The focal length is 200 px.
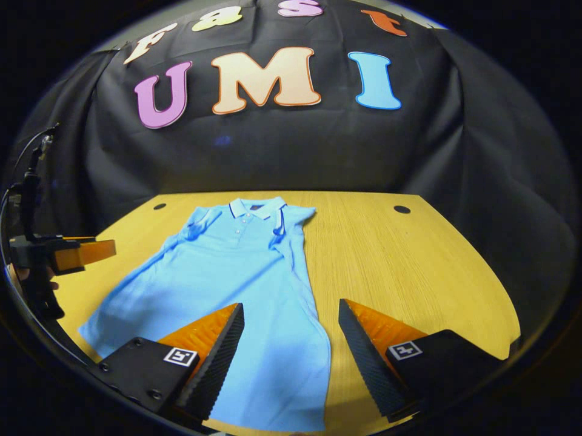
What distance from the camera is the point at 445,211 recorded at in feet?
2.316

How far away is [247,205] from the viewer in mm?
584

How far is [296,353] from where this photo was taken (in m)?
0.192

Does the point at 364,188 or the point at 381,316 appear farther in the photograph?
the point at 364,188

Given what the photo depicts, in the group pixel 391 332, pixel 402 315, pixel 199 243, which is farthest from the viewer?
pixel 199 243

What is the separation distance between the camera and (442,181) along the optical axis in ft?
2.096

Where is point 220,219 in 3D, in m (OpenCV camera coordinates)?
(-0.195, 0.004, 0.513)

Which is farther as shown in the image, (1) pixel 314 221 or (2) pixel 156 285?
(1) pixel 314 221

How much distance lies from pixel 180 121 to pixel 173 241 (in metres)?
0.474

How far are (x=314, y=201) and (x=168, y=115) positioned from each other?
622 mm

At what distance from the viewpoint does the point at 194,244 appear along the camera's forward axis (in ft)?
1.341

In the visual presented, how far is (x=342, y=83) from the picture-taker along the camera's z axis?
475mm

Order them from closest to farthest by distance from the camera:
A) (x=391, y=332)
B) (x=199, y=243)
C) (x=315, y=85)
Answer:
(x=391, y=332) < (x=199, y=243) < (x=315, y=85)

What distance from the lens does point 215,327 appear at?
0.316ft

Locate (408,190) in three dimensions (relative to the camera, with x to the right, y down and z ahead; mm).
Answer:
(478, -130, 677)

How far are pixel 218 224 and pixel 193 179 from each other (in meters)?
0.317

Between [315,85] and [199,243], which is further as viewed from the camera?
[315,85]

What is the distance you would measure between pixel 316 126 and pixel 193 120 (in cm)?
41.7

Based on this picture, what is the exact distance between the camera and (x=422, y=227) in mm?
433

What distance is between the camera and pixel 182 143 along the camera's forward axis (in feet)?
1.863

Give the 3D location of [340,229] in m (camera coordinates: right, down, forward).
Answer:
(0.118, 0.030, 0.453)

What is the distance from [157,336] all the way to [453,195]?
111.8 centimetres

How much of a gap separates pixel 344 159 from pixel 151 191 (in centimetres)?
79.1
